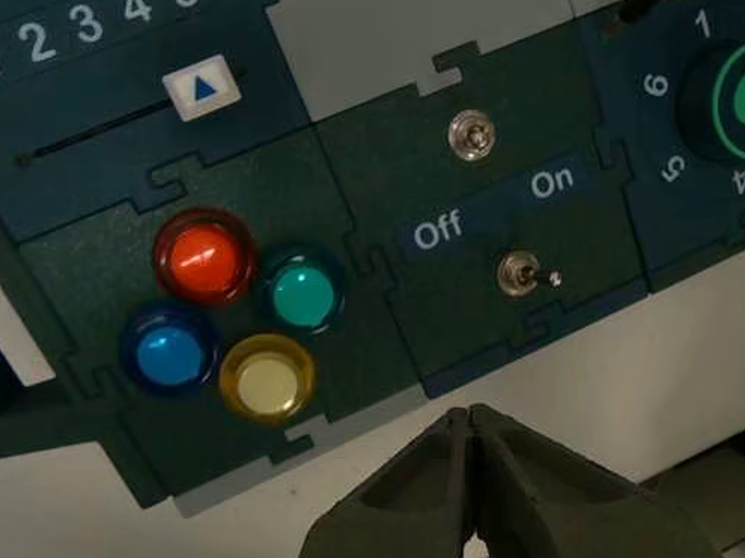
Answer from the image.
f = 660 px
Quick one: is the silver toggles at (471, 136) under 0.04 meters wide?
yes

